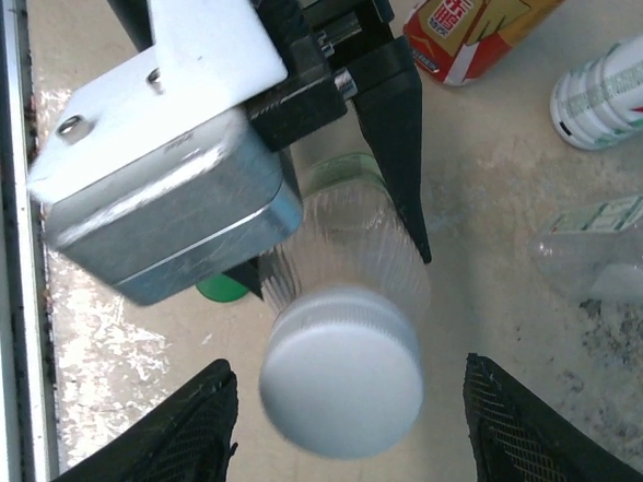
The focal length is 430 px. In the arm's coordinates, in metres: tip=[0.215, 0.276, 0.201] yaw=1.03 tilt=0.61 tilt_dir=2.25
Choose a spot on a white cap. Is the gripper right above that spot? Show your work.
White cap: pixel (341, 377)
Spot straight below the gripper: (349, 379)
Error right in the image ≈ -0.001 m
Error up in the image ≈ 0.000 m
Image right, in the arm's axes = (cos(yaw), sin(yaw)) = (cos(1.03), sin(1.03)) = (0.515, 0.857)
Image up, in the arm's axes = (-sin(yaw), cos(yaw)) = (-0.857, 0.515)
Move = error right × image right + error up × image up = -0.001 × (0.515, 0.857) + 0.000 × (-0.857, 0.515) = (-0.001, -0.001) m
New position = tip + move = (0.215, 0.276) + (-0.001, -0.001) = (0.214, 0.275) m
Length of the move = √((-0.001)² + (-0.001)²) = 0.001 m
Lined up (within 0.02 m)? 0.001 < 0.02, so yes
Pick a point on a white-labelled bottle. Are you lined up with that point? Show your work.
White-labelled bottle: pixel (635, 89)
Spot straight below the gripper: (349, 379)
Error right in the image ≈ 0.208 m
Error up in the image ≈ 0.134 m
Image right, in the arm's axes = (cos(yaw), sin(yaw)) = (cos(1.03), sin(1.03)) = (0.515, 0.857)
Image up, in the arm's axes = (-sin(yaw), cos(yaw)) = (-0.857, 0.515)
Move = error right × image right + error up × image up = 0.208 × (0.515, 0.857) + 0.134 × (-0.857, 0.515) = (-0.008, 0.247) m
New position = tip + move = (0.215, 0.276) + (-0.008, 0.247) = (0.207, 0.523) m
Length of the move = √((-0.008)² + 0.247²) = 0.247 m
Lined up (within 0.02 m)? 0.247 ≥ 0.02, so no
